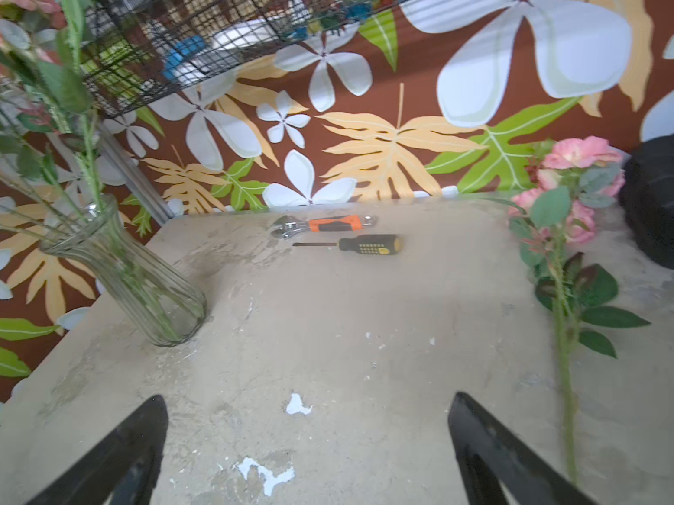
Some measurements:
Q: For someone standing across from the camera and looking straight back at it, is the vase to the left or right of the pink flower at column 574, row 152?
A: right
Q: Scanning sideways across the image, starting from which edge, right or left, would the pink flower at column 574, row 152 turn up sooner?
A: right
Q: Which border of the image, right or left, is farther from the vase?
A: right
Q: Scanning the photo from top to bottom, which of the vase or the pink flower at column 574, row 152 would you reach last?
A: the vase
